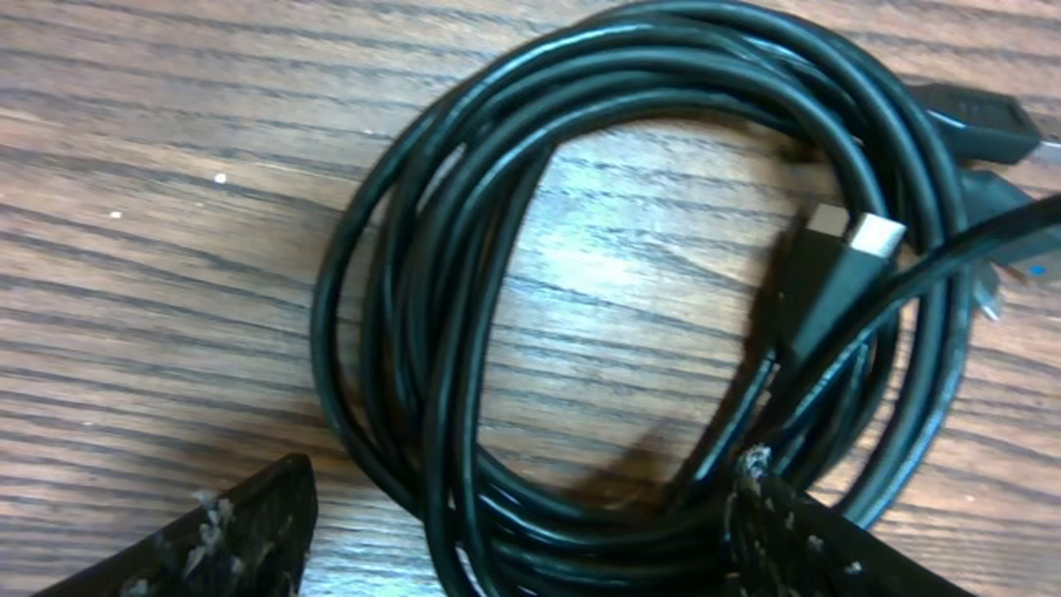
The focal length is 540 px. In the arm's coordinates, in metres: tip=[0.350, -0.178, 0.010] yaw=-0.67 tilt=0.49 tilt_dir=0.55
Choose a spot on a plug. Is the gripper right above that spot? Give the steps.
Plug: at (985, 125)
Where the gripper would land: (514, 464)
Gap right in the picture ~ 0.105 m
Gap up in the picture ~ 0.073 m
Picture right, in the arm's axes = (cos(yaw), sin(yaw)) = (cos(-0.67), sin(-0.67)) = (0.784, -0.621)
Picture up, in the arm's axes = (-sin(yaw), cos(yaw)) = (0.621, 0.784)
Move = gap right * picture right + gap up * picture up = 0.105 * (0.784, -0.621) + 0.073 * (0.621, 0.784) = (0.128, -0.008) m
New position = tip + move = (0.350, -0.178) + (0.128, -0.008) = (0.478, -0.186) m
Distance to move = sqrt(0.128**2 + (-0.008)**2) = 0.128 m
Lined up (within 0.02 m)? 0.128 >= 0.02, so no
